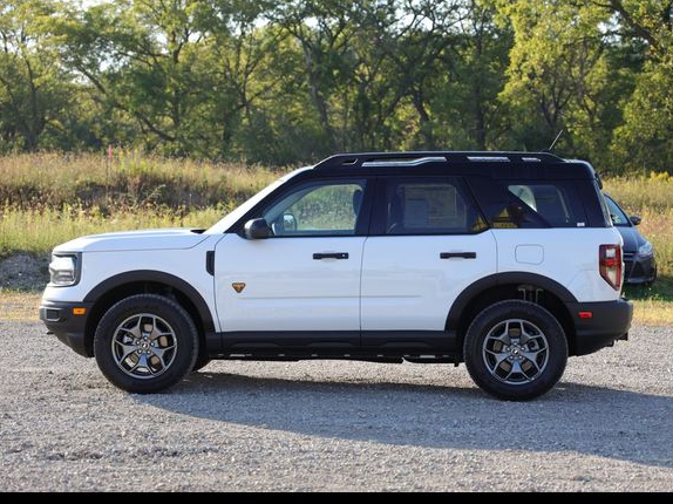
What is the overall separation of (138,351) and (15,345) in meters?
3.58

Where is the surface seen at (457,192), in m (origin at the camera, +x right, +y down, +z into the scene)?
(1.00, -0.49, 10.03)

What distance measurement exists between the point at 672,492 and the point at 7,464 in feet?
12.7

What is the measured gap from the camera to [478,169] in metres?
10.0

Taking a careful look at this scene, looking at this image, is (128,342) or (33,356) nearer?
(128,342)

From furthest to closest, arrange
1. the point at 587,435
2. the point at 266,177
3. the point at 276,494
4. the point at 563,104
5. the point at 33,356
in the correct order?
1. the point at 563,104
2. the point at 266,177
3. the point at 33,356
4. the point at 587,435
5. the point at 276,494

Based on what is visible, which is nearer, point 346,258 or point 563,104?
point 346,258

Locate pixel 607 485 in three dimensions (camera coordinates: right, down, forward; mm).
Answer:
(1532, 1321, 6889)

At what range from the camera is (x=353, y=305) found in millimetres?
9878

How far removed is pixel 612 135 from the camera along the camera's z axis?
52.7 meters

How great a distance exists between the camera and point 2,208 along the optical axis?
92.6 feet

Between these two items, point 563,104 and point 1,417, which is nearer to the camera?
point 1,417

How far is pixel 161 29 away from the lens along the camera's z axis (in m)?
60.4

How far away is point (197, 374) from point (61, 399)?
69.0 inches

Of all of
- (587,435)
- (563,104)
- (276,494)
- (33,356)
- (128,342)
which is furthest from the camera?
(563,104)

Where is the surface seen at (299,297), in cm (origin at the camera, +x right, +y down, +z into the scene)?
(-30, 37, 991)

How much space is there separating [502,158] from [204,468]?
413 centimetres

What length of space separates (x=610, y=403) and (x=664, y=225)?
57.1ft

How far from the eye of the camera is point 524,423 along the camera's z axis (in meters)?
8.88

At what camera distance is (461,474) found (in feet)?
23.5

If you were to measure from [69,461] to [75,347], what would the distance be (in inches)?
112

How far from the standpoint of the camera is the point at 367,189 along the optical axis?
1010 centimetres

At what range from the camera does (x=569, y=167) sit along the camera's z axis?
9.99 metres
